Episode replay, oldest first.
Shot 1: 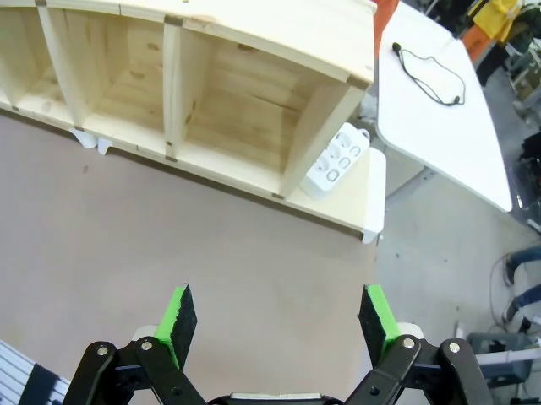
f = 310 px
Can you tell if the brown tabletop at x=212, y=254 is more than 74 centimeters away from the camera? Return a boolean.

False

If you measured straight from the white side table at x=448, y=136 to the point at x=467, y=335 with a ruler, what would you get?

150.7 centimeters.

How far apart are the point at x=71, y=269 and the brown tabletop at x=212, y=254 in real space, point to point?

24.7 centimeters.

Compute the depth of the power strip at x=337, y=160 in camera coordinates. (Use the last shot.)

54.8 centimeters.

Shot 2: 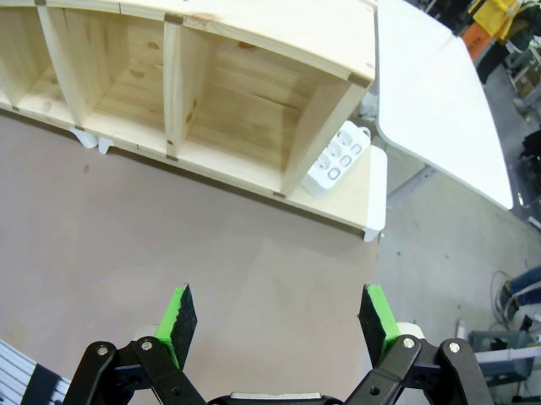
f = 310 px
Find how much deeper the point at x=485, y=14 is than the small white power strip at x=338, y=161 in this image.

173.7 centimeters.

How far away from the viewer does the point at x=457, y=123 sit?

90.9 centimeters.

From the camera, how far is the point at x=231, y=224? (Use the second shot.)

53.7 centimeters.

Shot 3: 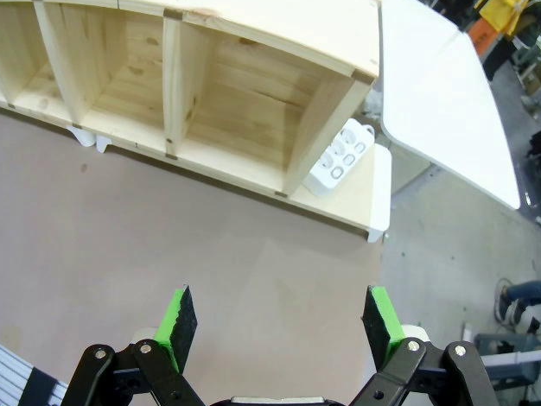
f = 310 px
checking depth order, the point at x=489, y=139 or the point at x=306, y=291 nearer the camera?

The point at x=306, y=291.

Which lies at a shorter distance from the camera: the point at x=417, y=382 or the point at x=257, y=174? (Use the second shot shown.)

The point at x=417, y=382.

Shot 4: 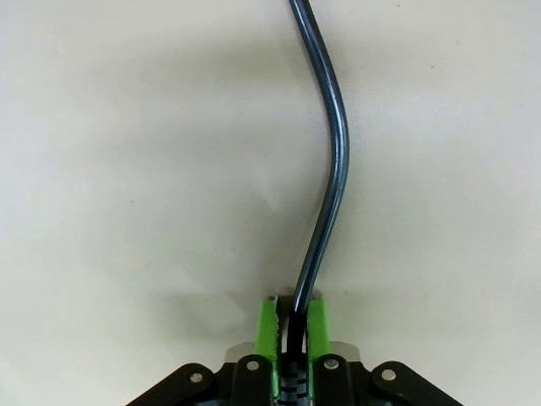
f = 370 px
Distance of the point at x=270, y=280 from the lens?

15.2 centimeters.

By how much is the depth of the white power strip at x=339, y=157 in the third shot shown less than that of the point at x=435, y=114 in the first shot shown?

35.4 centimeters.

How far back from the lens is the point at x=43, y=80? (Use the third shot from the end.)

47.2 centimeters.

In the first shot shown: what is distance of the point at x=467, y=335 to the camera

162.7 centimeters.

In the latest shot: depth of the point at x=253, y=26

12.3 centimeters.

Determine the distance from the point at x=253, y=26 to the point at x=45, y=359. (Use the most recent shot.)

21.5 centimeters.

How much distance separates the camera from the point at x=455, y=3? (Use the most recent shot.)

11.3 centimeters.

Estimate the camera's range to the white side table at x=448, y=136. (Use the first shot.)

86.9 centimeters.

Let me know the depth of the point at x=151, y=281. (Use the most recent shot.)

15.7 centimeters.

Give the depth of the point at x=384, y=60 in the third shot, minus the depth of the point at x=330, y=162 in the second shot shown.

37.1 centimeters.

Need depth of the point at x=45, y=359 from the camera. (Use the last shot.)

18.2 centimeters.

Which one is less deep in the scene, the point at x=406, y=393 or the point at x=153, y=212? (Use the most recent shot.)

The point at x=406, y=393.

